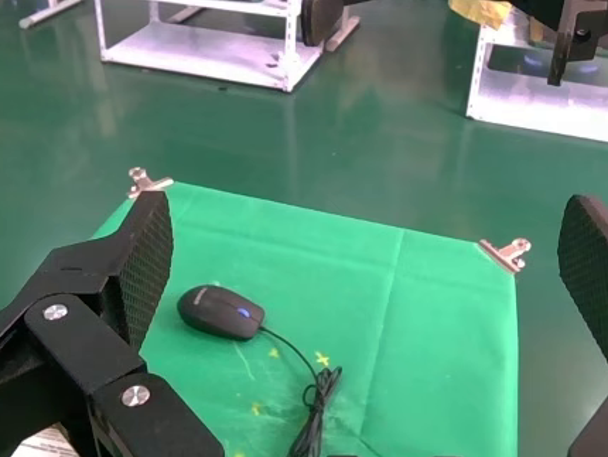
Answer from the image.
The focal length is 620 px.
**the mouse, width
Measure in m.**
Width-wise, the mouse comes in at 0.053 metres.

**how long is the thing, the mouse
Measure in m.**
The span of the mouse along its longest direction is 0.100 metres.

